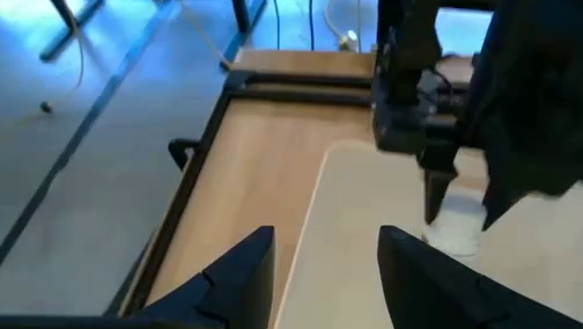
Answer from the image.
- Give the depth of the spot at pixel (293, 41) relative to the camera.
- 2.438 metres
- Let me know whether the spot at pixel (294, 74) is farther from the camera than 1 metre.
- No
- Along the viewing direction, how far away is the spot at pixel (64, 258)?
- 1.632 metres
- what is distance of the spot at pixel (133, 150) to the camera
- 1.999 metres
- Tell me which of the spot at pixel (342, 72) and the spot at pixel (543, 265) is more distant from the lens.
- The spot at pixel (342, 72)
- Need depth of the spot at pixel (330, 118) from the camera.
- 0.765 metres
